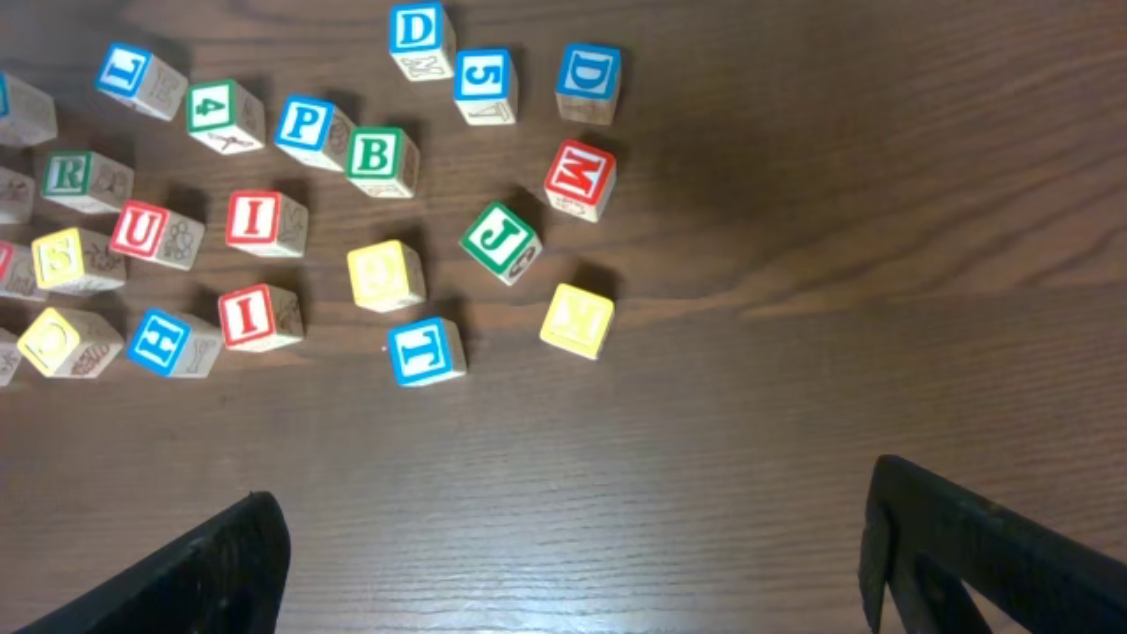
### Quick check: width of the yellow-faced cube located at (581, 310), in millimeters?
31 millimeters

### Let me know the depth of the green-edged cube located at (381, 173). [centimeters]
31.1 centimeters

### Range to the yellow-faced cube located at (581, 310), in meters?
0.288 meters

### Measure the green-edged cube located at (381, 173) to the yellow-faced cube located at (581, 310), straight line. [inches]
5.3 inches

